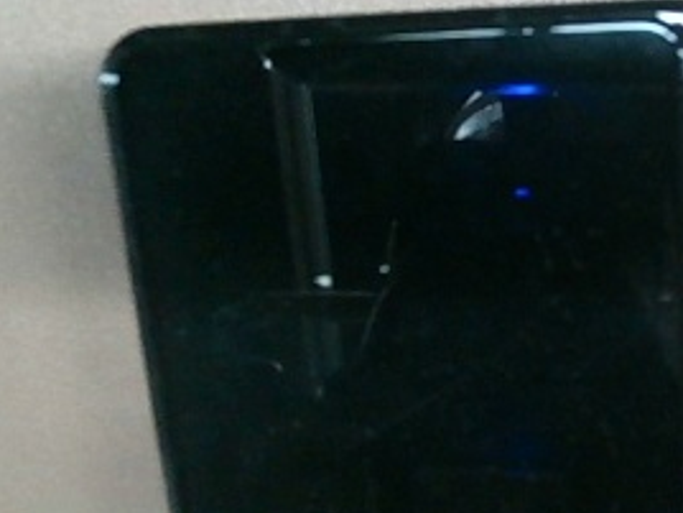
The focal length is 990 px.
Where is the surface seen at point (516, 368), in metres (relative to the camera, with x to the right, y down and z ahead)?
(0.022, 0.014, 0.120)

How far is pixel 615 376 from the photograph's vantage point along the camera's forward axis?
11.8 cm

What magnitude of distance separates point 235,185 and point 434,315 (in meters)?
0.03

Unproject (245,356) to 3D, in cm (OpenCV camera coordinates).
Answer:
(-1.1, 1.2, 12.6)

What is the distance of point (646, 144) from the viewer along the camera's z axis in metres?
0.11

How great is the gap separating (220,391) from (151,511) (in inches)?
1.40

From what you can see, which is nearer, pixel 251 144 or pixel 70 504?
pixel 251 144

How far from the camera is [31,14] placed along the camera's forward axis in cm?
14.0

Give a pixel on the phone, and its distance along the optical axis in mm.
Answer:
(411, 356), 122 mm

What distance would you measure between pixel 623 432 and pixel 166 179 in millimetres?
63

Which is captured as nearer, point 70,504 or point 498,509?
point 498,509

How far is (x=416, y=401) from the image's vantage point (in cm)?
12.3

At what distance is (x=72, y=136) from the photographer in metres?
0.14

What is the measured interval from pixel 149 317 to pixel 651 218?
63 millimetres

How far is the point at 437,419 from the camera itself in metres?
0.12

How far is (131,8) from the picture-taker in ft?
0.45

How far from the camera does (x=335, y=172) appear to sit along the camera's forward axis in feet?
0.39

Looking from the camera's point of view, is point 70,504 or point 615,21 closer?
point 615,21
